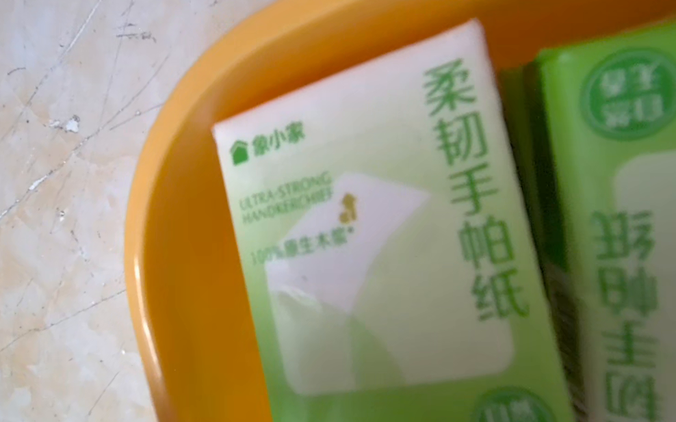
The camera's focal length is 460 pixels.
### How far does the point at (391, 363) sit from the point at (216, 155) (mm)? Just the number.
52

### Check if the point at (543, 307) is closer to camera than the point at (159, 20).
yes

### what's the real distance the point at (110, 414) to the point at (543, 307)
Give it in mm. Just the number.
180

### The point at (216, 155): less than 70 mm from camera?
no

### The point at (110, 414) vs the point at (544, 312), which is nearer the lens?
point at (544, 312)

